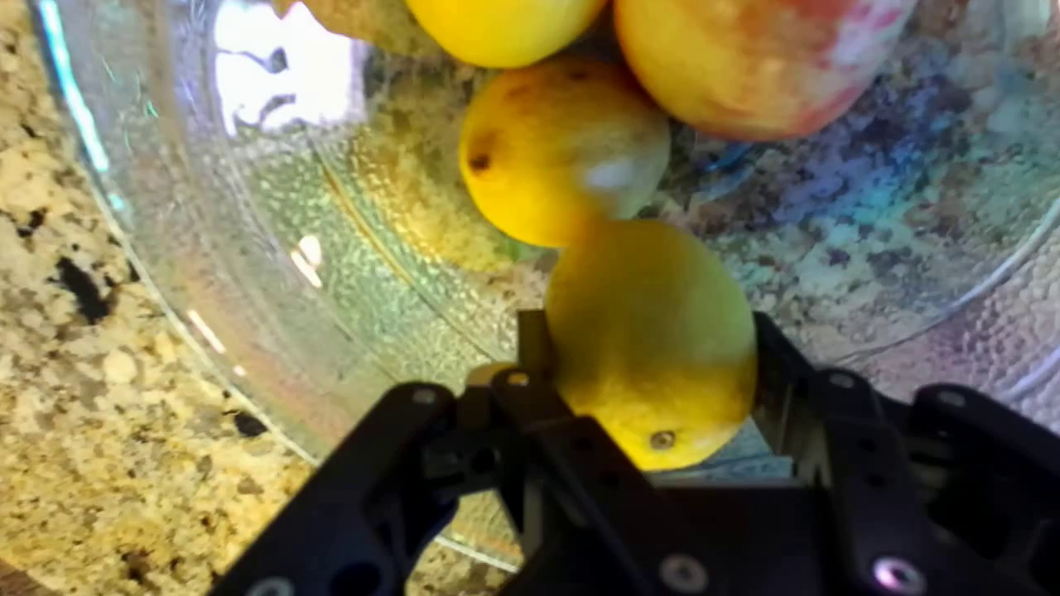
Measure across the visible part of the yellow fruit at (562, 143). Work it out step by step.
True size ≈ 4.5 cm
Edges: (529, 67), (594, 216)
Apparent size = √((594 - 529)² + (216 - 67)²) = 163 px
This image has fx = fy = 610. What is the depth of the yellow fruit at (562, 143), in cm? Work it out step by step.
Depth = focal length · true size / apparent size = 610 · 4.5 / 163 = 16.8 cm
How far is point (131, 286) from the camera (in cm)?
27.3
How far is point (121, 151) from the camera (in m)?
0.147
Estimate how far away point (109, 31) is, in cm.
13.9
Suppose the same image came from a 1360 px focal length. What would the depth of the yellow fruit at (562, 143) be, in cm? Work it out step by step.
Depth = focal length · true size / apparent size = 1360 · 4.5 / 163 = 37.5 cm
